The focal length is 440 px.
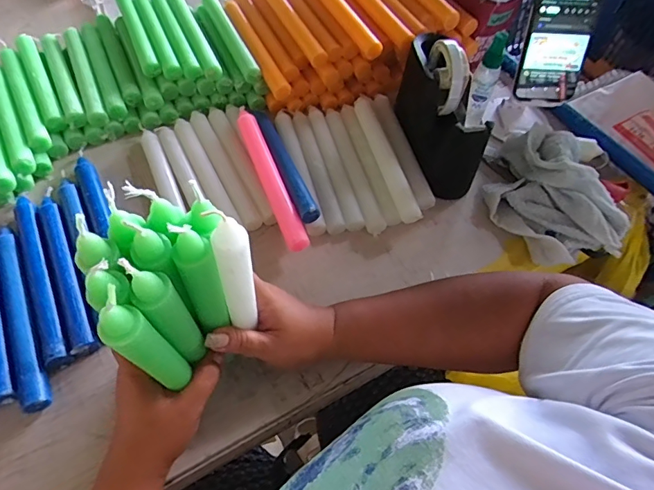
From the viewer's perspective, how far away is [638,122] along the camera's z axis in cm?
65.1

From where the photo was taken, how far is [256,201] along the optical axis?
1.639ft

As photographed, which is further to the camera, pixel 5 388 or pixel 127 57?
pixel 127 57

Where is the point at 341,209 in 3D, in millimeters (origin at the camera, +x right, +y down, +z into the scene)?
(17, -40, 500)

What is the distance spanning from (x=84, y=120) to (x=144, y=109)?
0.070 metres

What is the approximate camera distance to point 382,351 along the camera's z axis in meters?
0.389

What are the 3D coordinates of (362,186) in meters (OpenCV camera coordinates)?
(0.042, -0.068, 0.518)

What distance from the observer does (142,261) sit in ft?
0.831

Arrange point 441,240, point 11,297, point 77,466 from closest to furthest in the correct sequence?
point 77,466 → point 11,297 → point 441,240

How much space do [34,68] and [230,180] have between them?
1.041 ft

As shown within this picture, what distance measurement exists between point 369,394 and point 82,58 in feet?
1.926

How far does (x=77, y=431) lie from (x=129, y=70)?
0.443m

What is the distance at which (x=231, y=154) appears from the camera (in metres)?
0.540

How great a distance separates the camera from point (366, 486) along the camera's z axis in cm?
26.3

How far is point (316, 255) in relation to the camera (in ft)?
1.589

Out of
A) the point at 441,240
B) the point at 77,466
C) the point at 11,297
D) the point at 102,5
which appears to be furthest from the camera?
the point at 102,5

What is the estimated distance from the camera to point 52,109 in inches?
21.03

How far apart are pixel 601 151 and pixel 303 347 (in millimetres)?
472

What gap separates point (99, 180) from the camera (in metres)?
0.507

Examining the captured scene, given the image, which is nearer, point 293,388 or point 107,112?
point 293,388

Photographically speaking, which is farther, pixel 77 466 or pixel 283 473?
pixel 283 473

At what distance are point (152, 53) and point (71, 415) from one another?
0.437 meters

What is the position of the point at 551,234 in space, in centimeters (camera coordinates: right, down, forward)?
(25.2, -1.1, 49.9)
